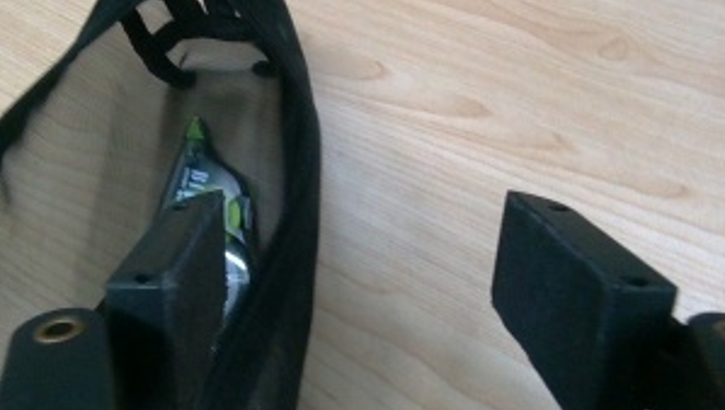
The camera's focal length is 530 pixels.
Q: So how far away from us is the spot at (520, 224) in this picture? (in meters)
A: Around 0.097 m.
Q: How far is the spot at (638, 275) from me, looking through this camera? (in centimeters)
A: That's 7.6 cm.
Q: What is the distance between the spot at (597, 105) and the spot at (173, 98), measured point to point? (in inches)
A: About 7.5 in, straight-line.
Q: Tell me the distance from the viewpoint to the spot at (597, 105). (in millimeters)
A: Roughly 240 mm from the viewpoint.
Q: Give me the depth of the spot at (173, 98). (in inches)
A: Close to 9.6 in.
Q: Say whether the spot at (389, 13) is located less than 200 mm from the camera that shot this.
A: No.
